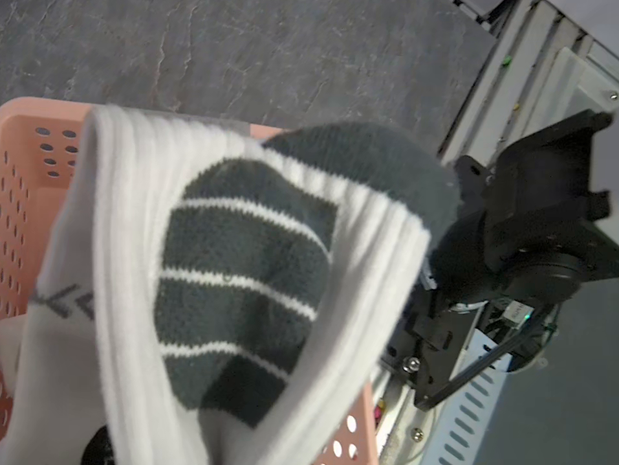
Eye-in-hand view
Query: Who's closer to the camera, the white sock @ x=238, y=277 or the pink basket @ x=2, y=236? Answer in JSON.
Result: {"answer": "white sock"}
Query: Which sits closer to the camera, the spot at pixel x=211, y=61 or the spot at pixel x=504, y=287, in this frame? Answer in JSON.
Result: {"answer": "spot at pixel x=504, y=287"}
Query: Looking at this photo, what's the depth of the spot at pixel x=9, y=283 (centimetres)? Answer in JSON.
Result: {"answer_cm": 22.0}
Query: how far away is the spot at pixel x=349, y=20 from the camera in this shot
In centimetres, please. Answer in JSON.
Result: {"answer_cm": 44.2}
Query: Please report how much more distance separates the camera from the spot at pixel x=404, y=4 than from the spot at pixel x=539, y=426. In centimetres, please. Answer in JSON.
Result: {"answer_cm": 7.4}
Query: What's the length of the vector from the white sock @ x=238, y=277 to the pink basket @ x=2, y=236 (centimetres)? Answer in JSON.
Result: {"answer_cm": 19.4}
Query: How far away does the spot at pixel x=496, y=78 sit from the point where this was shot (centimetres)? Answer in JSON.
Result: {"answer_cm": 50.9}
